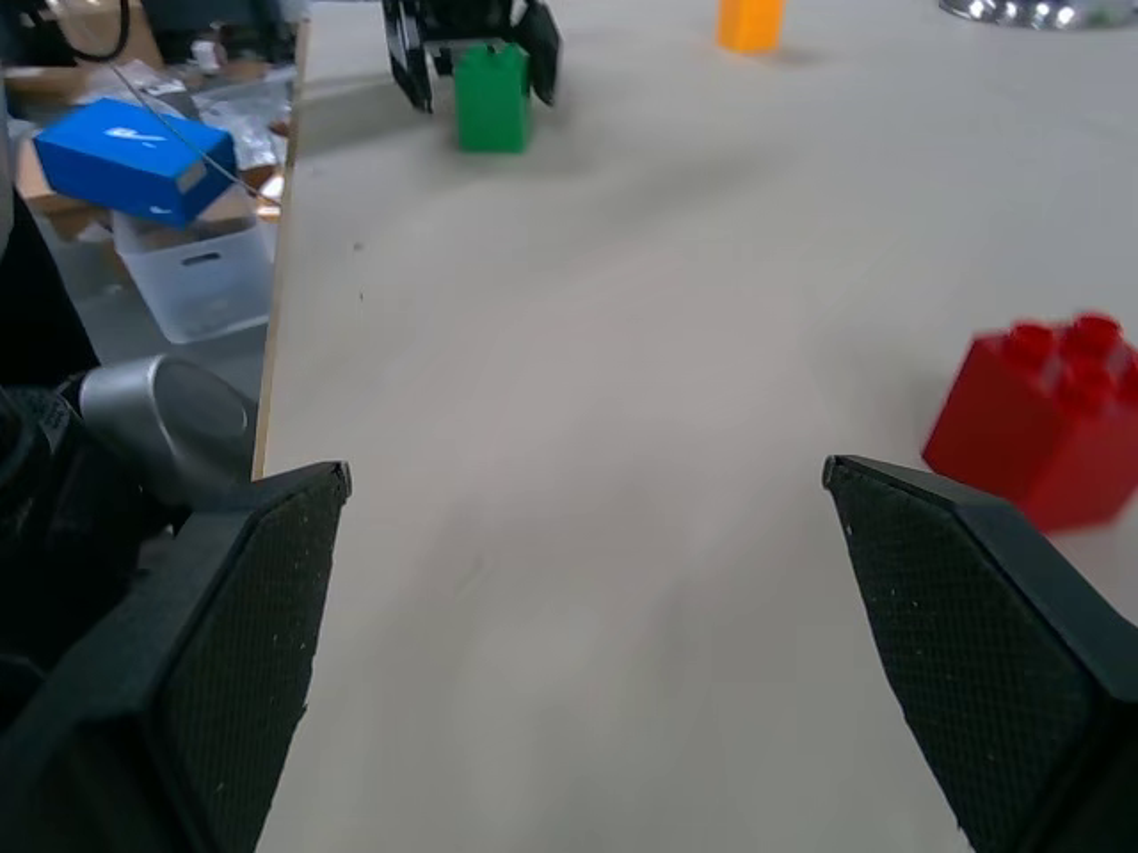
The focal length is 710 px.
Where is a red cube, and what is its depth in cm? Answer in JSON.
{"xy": [1037, 425], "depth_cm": 16.2}
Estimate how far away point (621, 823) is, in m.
0.122
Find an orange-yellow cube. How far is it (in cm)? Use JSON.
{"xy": [753, 34], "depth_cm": 48.2}
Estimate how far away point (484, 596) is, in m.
0.163
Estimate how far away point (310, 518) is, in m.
0.089
